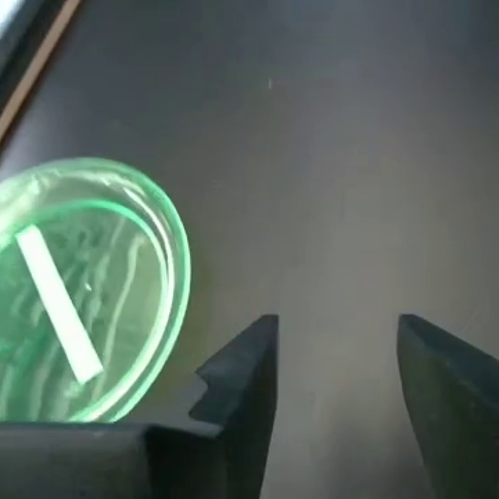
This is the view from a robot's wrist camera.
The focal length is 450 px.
Straight-line range from the fingertips to the green plate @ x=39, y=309: 18.2 cm.
